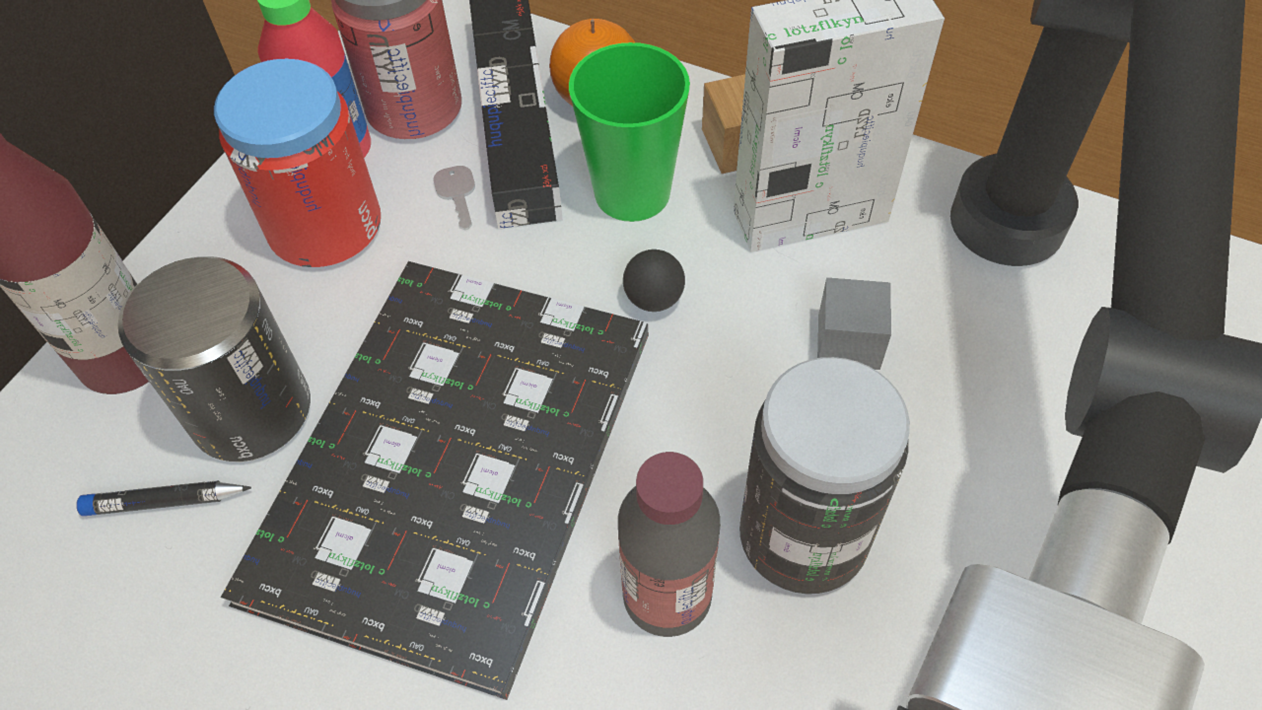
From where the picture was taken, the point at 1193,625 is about 22.7 in away.
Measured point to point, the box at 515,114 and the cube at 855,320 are 11.0 in apart.
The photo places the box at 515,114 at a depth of 29.4 in.
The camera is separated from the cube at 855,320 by 25.3 in.
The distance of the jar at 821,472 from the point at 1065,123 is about 11.2 in.
